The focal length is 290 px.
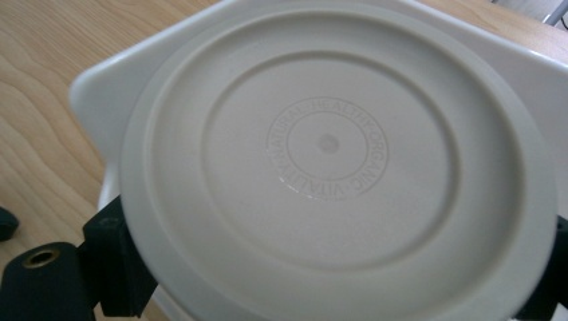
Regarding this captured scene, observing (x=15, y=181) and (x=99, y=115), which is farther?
(x=15, y=181)

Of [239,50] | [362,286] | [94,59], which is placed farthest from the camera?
[94,59]

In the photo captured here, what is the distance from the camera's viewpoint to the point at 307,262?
0.205 ft

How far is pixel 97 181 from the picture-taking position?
0.568 ft

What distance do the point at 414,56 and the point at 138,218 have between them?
0.279 feet

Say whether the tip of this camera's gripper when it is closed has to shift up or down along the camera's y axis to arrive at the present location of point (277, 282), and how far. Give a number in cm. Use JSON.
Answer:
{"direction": "down", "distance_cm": 1.8}

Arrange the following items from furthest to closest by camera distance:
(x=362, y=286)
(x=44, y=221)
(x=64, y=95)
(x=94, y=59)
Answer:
1. (x=94, y=59)
2. (x=64, y=95)
3. (x=44, y=221)
4. (x=362, y=286)

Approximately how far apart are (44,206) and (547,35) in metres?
0.438

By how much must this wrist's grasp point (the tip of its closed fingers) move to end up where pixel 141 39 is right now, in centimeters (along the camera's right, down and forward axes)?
(-13.0, -11.0, 13.5)

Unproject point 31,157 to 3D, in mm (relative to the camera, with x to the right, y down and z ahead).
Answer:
(-157, -2, 180)

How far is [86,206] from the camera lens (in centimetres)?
16.4

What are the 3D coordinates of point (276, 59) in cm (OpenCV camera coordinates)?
(-0.2, -3.0, 8.7)

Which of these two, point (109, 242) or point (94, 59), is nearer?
point (109, 242)

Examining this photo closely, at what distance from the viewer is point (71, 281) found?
5.3cm

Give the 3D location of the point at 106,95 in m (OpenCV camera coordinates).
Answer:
(-0.060, -0.022, 0.098)

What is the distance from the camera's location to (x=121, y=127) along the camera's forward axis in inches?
4.10

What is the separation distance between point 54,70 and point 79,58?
2.0cm

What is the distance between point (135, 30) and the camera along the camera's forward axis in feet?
0.832

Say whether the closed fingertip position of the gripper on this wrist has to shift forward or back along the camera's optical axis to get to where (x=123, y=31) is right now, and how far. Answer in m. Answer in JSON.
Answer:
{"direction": "forward", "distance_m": 0.140}

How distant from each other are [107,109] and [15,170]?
128 millimetres

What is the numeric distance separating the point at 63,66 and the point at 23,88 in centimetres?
3.2

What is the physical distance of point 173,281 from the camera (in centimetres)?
5.6

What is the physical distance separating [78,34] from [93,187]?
0.160 meters

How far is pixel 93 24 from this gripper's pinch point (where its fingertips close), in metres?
0.261

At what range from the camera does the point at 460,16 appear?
0.296 metres

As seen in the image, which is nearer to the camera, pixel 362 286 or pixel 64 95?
pixel 362 286

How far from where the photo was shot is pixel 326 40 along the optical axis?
8.9 centimetres
